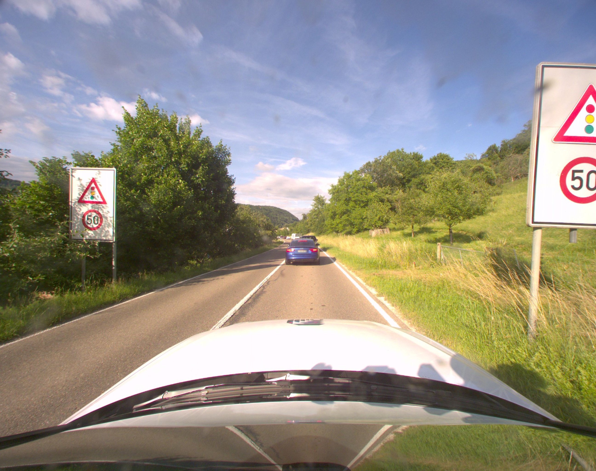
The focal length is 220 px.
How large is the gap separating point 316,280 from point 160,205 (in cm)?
674

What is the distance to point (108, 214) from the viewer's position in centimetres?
616

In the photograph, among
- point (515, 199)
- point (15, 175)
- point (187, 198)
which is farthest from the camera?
point (187, 198)

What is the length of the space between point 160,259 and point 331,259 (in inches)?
356

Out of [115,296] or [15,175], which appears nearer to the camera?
[115,296]

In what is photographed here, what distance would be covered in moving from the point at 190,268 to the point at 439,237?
2077 centimetres

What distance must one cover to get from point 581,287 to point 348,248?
13.9m

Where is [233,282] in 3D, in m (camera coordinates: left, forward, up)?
(2.27, 7.34, -1.56)

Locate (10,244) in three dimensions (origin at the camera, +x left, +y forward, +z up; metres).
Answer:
(6.59, 5.05, -0.23)

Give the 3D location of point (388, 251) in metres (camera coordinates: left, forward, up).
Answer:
(-4.50, 11.58, -0.90)

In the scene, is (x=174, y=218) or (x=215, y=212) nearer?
(x=174, y=218)

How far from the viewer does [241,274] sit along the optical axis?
354 inches

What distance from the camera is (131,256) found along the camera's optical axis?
8.83 meters

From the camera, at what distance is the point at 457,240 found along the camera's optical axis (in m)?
17.1

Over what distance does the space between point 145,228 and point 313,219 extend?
64743 mm

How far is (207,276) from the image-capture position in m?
8.65

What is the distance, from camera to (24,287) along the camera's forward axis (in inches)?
184

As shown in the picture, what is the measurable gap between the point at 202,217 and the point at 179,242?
1.78 m

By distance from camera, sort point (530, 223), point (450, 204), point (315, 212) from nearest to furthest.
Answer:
point (530, 223), point (450, 204), point (315, 212)

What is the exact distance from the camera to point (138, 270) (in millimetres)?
9110

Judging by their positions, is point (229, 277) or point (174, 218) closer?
point (229, 277)

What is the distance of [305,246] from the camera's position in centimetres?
1098

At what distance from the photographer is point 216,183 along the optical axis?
12.8 metres
